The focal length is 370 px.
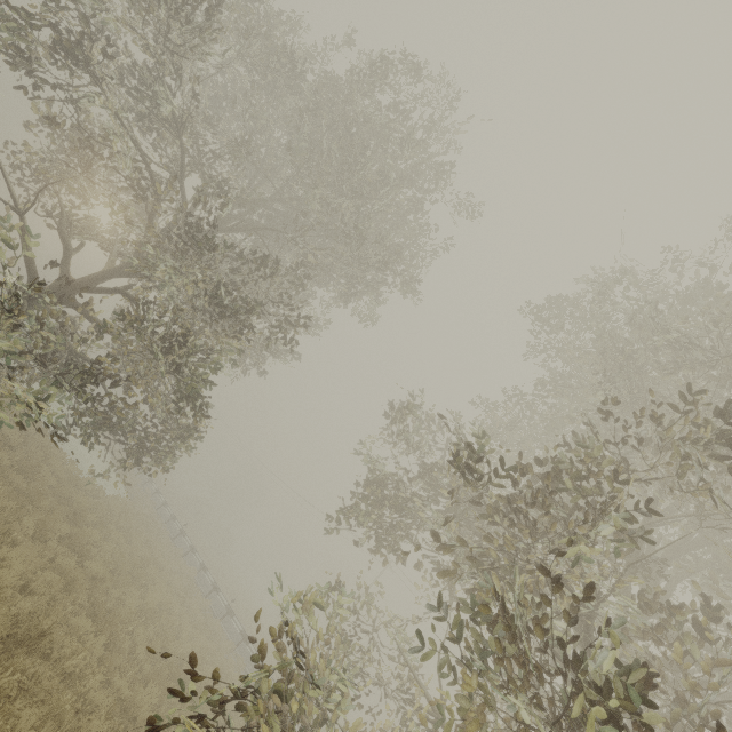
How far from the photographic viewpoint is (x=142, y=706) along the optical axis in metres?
7.50

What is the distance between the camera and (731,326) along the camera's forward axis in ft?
24.2

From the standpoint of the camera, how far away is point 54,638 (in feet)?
20.7

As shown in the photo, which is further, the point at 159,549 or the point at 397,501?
the point at 159,549

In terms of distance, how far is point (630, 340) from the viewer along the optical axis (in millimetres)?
8750

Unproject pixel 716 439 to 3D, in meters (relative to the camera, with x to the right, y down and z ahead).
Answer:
(4.32, 0.91, 4.51)

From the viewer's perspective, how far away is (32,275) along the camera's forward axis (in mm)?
9750

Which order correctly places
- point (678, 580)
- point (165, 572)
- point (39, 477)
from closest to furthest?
point (678, 580), point (39, 477), point (165, 572)

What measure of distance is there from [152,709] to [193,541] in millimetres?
33205

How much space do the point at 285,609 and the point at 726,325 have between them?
32.3ft

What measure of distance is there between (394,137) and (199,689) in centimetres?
1839

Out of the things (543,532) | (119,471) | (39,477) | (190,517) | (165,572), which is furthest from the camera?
(190,517)

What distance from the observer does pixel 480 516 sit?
5910mm

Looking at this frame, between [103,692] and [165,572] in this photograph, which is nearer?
[103,692]

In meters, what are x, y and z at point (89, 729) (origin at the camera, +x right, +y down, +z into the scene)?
(-4.26, 5.60, 5.64)

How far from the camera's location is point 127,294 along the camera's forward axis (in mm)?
9703

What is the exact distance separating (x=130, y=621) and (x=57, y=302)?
8.57 meters

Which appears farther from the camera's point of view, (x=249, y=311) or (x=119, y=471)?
(x=119, y=471)

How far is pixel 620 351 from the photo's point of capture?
912 cm

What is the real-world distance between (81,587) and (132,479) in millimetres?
21912

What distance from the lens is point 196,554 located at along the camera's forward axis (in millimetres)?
25391
